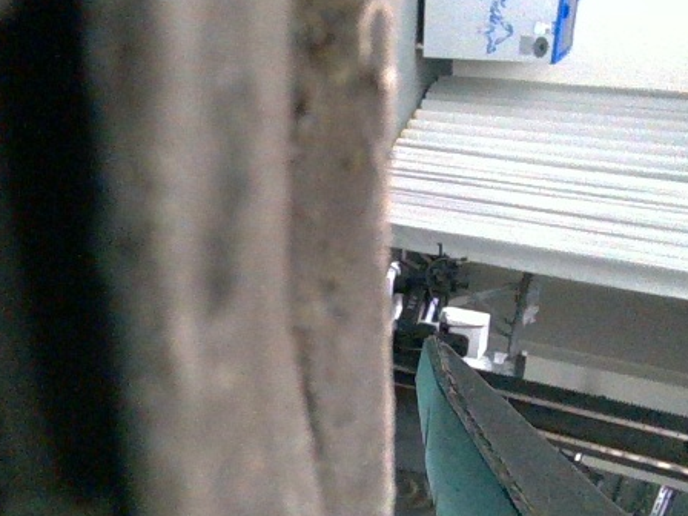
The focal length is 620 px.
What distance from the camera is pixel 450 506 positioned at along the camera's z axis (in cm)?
8.4

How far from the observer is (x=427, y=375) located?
93mm

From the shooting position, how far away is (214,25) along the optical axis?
76mm

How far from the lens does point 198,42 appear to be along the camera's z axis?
0.08 meters

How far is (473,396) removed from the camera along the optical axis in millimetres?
85

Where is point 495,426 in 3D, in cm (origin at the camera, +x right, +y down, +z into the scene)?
(1.9, 2.1, 8.0)

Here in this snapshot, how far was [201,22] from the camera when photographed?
2.96 inches

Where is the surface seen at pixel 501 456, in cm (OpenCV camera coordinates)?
(1.9, 2.4, 7.5)

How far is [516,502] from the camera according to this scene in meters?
0.07

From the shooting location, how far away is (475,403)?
0.276 ft

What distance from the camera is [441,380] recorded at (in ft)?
0.29
